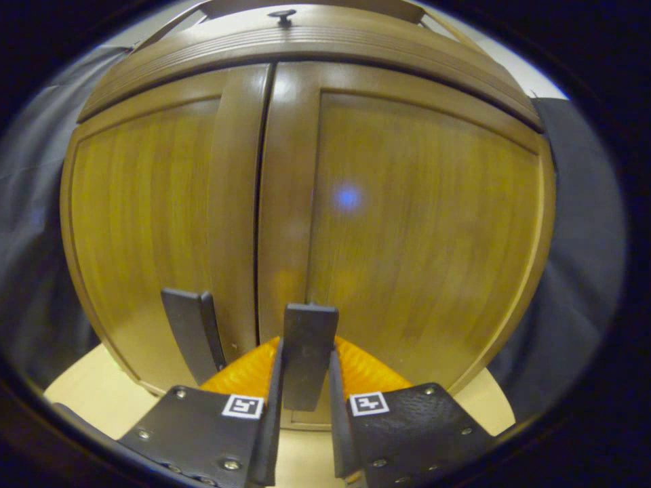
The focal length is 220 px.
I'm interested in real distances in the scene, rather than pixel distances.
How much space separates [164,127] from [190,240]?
0.101 metres

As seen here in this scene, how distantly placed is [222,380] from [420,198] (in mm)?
160

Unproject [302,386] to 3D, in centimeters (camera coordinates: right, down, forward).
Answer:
(-1.3, 11.1, 12.0)

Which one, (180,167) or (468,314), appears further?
(468,314)

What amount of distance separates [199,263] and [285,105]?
13.0 cm

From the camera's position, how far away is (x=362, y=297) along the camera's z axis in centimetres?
14.5

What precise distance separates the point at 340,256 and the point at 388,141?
0.087 metres

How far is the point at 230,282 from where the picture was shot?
0.423 ft

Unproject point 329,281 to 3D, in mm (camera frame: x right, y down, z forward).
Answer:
(3, 28, 140)

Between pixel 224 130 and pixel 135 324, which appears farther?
pixel 135 324

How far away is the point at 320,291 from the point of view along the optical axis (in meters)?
0.142

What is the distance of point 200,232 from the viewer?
0.420ft

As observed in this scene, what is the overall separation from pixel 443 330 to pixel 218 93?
0.274m

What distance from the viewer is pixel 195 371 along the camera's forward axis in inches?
4.94

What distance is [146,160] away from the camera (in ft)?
0.362

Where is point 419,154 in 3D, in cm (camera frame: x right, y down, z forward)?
(6.0, -6.3, 11.8)

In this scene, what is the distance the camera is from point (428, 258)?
13.9 centimetres

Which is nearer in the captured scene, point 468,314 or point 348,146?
point 348,146

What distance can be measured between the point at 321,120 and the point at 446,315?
187 mm

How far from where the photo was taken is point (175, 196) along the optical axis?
0.124m

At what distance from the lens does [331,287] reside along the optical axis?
0.464 ft
